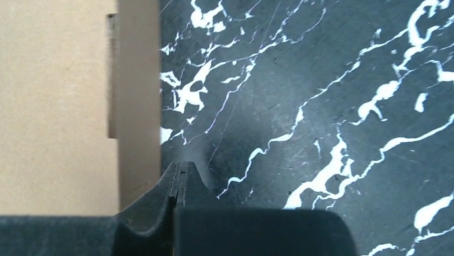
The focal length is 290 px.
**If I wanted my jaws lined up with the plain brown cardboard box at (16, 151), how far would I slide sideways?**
left: 0.123 metres

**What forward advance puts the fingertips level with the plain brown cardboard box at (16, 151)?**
0.043 metres

